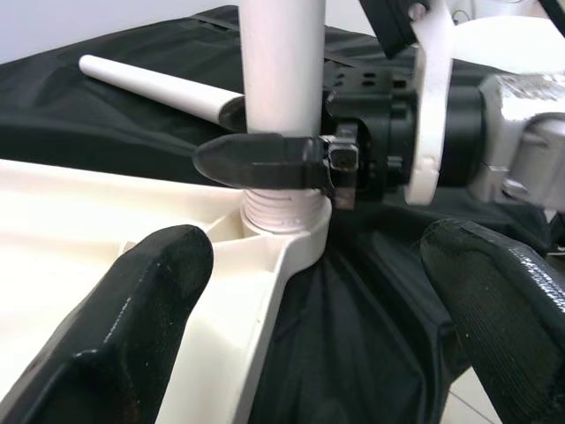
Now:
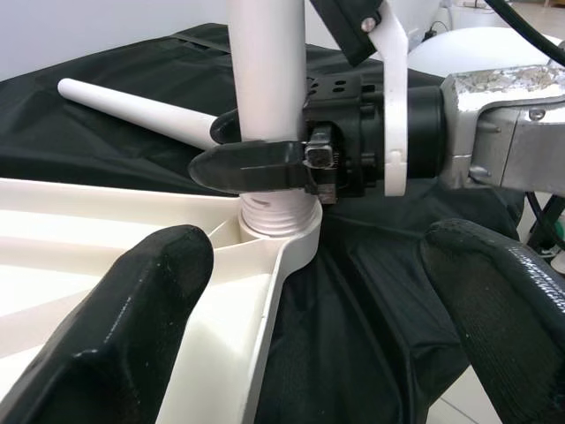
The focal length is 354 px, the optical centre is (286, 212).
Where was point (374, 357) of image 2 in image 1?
[398, 333]
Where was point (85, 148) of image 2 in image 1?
[106, 123]
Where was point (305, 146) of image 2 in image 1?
moved
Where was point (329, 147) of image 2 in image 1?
moved
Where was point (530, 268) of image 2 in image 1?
on the gripper
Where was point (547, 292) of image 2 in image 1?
on the gripper
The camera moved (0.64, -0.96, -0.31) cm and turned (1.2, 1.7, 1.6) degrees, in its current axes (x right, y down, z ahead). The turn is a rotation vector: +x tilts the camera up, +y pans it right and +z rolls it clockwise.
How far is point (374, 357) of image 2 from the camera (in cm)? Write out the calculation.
Match in image 1: (398, 333)
Lens distortion: small
With the camera's turn undone = (398, 333) rotated by (-1.2, -1.7, -1.6) degrees = (391, 337)
Disparity in y = 337 - 357 = -20 px
Pixels from centre = 337 - 212 = 125 px
Depth = (focal length * move down - pixels from centre * move ahead) / disparity = (354 * (-0.96) - 125 * (-0.31)) / (-20) = (-339.84 - (-38.75)) / (-20) = -301.09 / (-20) = 15.1 cm
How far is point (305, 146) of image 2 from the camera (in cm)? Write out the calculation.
Match in image 1: it moved, so can't triangulate
Depth by eye: about 15.2 cm
